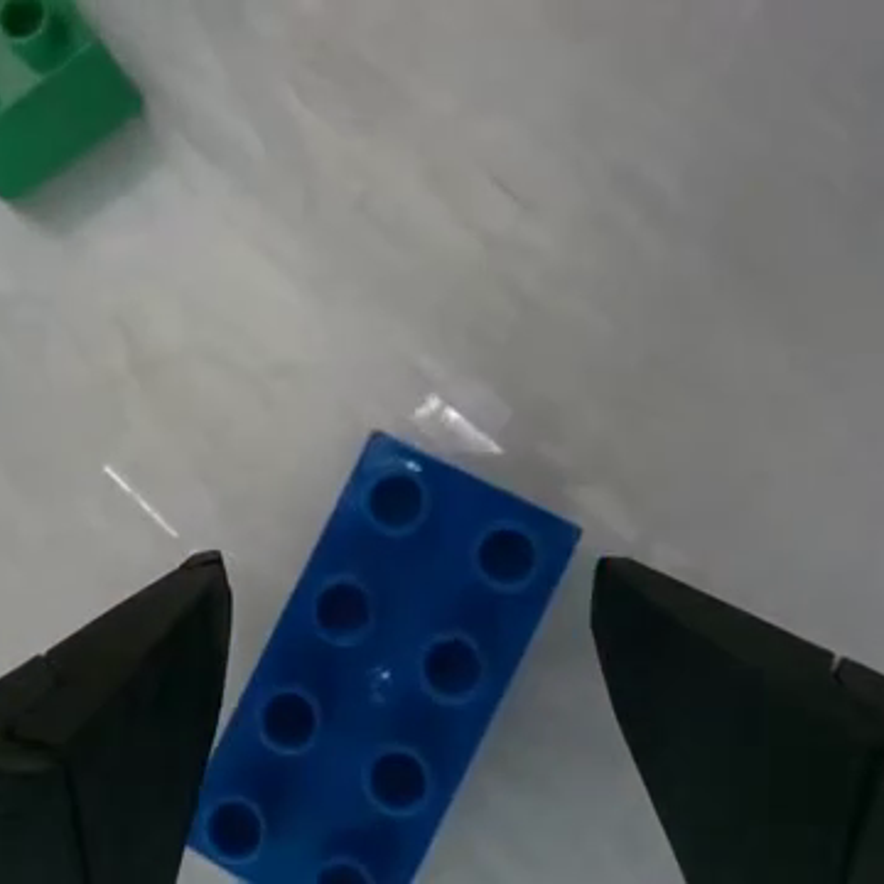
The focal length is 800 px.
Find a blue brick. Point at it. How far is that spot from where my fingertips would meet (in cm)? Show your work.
Where the fingertips would meet: pixel (417, 588), depth ~ 11.0 cm
Blue brick: pixel (386, 664), depth ~ 10.8 cm
Forward = object depth - fingertip depth = 10.8 - 11.0 = -0.2 cm
Right of the fingertips ~ -0.4 cm
Down from the fingertips ~ 1.0 cm
Straight-line distance = sqrt(forward**2 + right**2 + down**2) = sqrt((-0.2)**2 + (-0.4)**2 + 1.0**2) = 1.1 cm
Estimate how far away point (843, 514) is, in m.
0.121
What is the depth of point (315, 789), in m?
0.107
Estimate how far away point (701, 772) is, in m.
0.080
